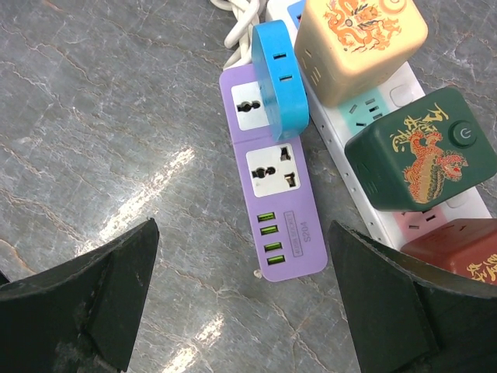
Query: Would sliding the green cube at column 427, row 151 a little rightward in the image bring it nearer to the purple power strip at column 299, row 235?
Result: No
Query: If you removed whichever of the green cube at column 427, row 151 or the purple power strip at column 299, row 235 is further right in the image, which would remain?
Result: The purple power strip
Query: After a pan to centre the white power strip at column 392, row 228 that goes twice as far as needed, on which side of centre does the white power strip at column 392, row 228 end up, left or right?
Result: Left
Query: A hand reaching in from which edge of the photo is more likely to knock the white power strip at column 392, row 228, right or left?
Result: Right
